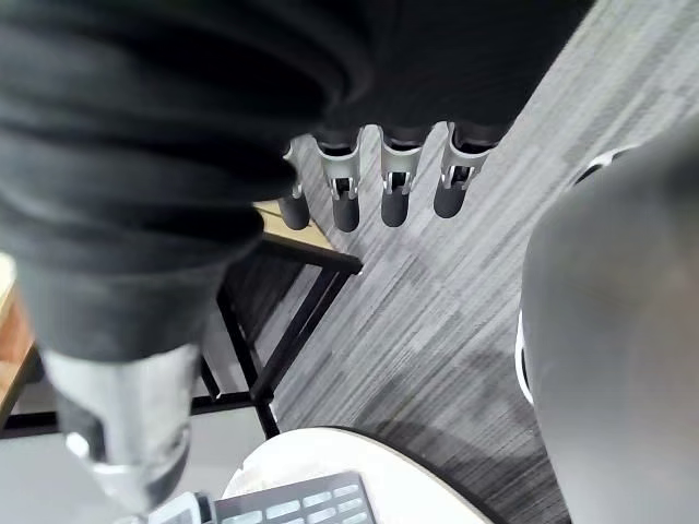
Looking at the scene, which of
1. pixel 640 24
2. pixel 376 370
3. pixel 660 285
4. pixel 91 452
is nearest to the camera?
pixel 91 452

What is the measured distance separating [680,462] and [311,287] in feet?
2.89

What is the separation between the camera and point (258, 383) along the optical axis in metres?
1.08

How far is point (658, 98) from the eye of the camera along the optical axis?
52.8 cm

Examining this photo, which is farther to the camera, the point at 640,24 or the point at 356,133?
the point at 640,24

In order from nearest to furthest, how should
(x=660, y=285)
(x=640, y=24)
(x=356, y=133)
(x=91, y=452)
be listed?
(x=91, y=452) → (x=356, y=133) → (x=660, y=285) → (x=640, y=24)

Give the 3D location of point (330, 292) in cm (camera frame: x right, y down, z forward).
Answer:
(-2.9, 5.0, 94.8)

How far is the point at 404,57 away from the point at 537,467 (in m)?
0.76

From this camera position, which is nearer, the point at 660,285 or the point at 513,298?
the point at 660,285

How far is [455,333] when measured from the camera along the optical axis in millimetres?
723

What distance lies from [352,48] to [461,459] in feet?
2.66

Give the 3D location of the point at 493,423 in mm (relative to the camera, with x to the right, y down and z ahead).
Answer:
(306, 298, 661)

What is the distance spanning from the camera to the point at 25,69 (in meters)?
0.04

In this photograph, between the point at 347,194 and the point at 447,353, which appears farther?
the point at 447,353

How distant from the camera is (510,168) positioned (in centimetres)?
67.4

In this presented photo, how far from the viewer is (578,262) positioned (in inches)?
7.08

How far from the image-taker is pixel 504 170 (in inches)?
26.83

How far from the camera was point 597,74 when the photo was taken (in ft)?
1.90

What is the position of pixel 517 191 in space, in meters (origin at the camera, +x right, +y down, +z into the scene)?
(0.355, -0.167, 0.663)

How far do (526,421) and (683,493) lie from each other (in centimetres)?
56.6

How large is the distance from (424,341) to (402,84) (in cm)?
75.0

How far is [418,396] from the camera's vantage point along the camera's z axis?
76.7 centimetres

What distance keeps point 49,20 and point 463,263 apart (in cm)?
75.0
